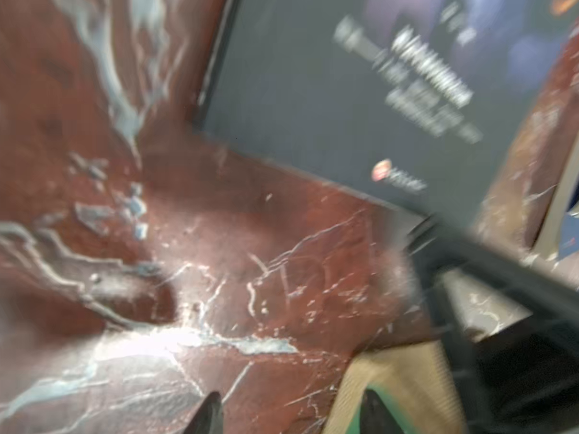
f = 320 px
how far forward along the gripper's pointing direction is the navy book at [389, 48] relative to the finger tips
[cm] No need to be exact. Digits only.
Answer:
5
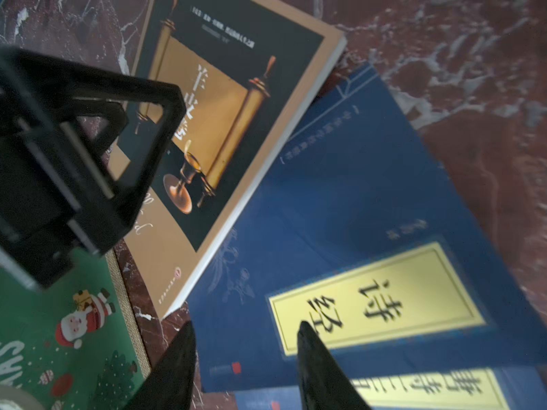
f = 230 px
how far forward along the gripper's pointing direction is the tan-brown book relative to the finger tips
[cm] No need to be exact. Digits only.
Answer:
9
